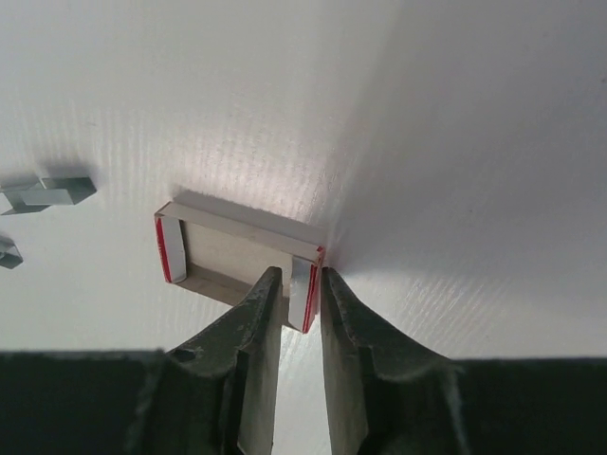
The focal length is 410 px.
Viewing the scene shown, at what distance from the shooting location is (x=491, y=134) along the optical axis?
10.8 centimetres

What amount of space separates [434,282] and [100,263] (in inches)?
6.65

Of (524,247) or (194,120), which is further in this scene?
(194,120)

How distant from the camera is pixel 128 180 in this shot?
0.171 m

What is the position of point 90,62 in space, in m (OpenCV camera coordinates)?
(-0.077, -0.060, 0.146)

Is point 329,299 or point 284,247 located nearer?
point 329,299

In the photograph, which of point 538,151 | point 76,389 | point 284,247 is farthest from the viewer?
point 284,247

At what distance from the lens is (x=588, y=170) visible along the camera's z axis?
0.103 m

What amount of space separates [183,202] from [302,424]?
13.8 cm

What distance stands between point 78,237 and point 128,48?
0.367 feet

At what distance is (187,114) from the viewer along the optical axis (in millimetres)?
142

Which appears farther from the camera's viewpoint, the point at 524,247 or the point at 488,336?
the point at 488,336

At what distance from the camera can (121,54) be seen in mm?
139

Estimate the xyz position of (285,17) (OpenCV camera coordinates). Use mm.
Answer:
(-5, -58, 112)

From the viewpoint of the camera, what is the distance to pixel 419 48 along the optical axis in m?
0.104

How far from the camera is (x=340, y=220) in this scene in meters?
0.141

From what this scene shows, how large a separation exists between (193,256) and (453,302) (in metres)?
0.108

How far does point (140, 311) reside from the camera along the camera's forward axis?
8.79 inches

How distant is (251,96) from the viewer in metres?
0.129

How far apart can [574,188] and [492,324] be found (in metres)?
0.056

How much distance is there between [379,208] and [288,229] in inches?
1.45

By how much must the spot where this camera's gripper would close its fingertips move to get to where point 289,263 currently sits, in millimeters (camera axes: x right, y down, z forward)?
(-4, -4, 4)

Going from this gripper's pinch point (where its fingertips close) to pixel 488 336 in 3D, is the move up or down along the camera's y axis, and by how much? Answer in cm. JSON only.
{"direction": "down", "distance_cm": 2.2}

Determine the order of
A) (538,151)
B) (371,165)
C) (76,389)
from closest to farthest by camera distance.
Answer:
(76,389) → (538,151) → (371,165)

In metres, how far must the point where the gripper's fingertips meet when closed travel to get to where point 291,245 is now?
0.011

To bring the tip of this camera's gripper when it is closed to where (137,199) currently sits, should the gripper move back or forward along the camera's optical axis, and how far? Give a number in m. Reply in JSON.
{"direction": "forward", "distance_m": 0.026}

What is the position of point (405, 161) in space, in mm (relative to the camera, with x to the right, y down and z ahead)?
(30, -20, 121)
